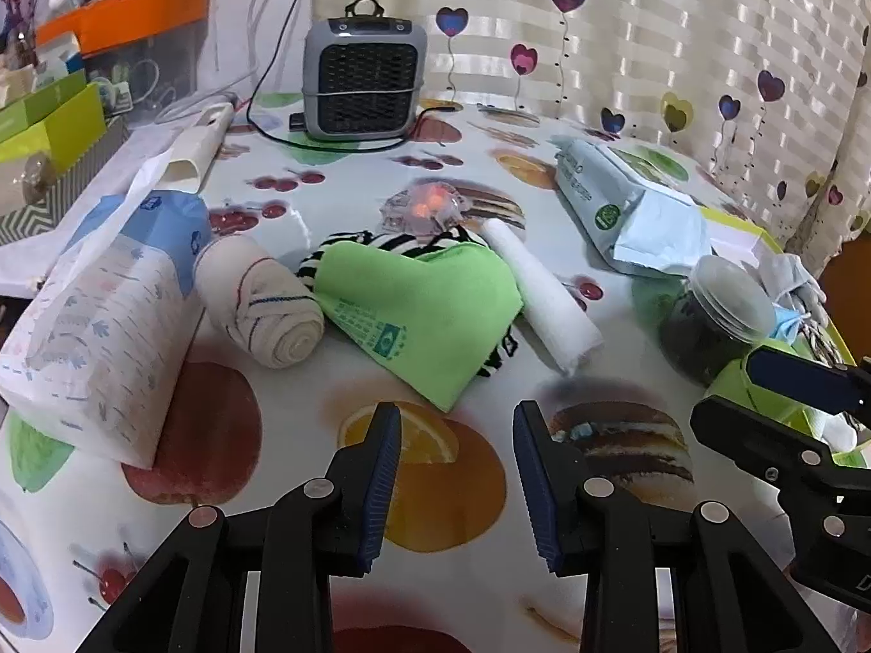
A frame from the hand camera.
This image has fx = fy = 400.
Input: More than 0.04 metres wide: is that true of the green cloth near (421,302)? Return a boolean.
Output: True
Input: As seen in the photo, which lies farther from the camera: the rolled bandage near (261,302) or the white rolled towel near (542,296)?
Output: The white rolled towel
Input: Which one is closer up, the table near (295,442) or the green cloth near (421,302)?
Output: The table
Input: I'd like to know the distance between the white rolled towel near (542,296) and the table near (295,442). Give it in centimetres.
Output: 14.5 centimetres
